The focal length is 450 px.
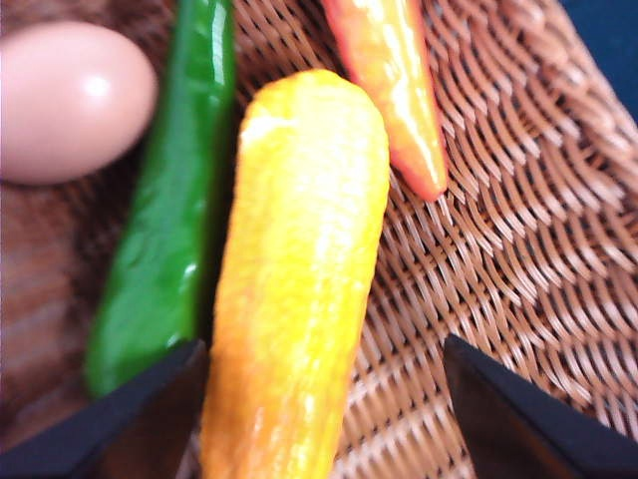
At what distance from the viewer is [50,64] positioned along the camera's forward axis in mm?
133

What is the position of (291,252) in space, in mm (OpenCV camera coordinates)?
(-9, 3, 118)

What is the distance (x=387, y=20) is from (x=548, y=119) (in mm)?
58

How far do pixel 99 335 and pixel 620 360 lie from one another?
16.1cm

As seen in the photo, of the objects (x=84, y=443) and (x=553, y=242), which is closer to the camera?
(x=84, y=443)

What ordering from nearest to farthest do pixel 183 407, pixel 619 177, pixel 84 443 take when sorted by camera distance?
pixel 84 443 < pixel 183 407 < pixel 619 177

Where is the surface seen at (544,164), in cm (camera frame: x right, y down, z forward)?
(6.9, -2.4, 14.3)

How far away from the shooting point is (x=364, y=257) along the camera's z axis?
0.126 metres

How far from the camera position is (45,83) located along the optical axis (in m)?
0.133

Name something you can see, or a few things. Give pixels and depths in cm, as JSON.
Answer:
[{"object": "pinkish egg", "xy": [71, 100], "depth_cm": 13.6}, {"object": "green pepper", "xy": [169, 220], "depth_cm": 13.1}, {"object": "corn", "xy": [300, 269], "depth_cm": 11.8}]

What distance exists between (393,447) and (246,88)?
144 mm

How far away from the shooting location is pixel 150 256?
0.129 m

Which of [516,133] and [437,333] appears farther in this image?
[437,333]

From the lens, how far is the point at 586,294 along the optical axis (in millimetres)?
149

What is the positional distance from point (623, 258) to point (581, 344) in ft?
0.122

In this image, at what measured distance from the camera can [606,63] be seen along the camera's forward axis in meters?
0.195

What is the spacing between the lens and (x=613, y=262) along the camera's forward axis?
0.139m

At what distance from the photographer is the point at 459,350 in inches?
4.31
